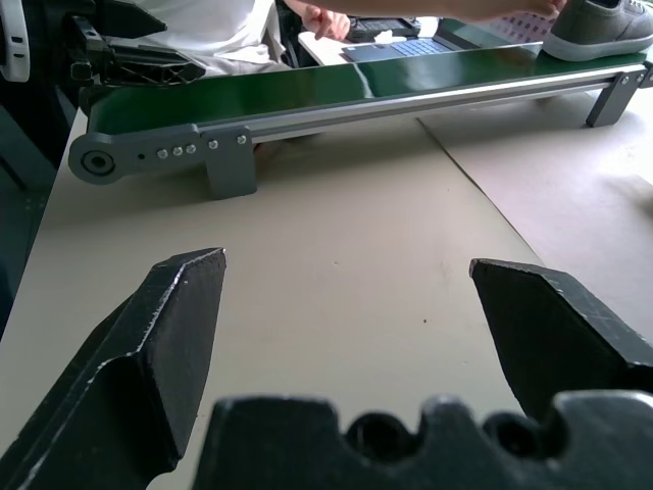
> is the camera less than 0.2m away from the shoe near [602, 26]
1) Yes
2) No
2
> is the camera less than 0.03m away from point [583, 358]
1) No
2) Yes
1
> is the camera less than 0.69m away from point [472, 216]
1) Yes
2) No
1
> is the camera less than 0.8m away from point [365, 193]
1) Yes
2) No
1
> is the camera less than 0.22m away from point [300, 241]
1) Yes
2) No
2
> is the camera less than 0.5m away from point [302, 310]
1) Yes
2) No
1
